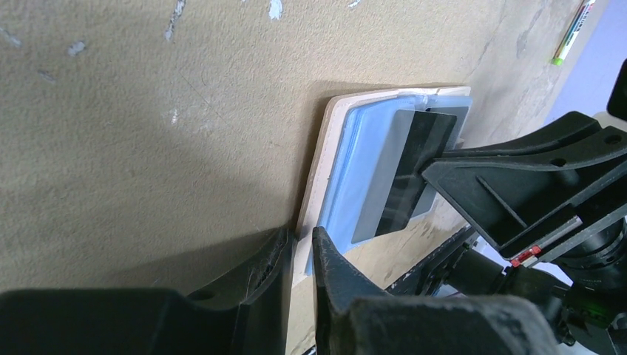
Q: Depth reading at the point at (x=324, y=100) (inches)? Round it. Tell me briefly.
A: About 5 inches from the camera.
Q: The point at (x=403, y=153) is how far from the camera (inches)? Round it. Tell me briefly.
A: Somewhere near 7 inches.
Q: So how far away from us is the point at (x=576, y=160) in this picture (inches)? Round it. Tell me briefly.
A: Its depth is about 7 inches.
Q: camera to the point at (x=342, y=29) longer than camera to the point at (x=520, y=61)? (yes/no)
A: No
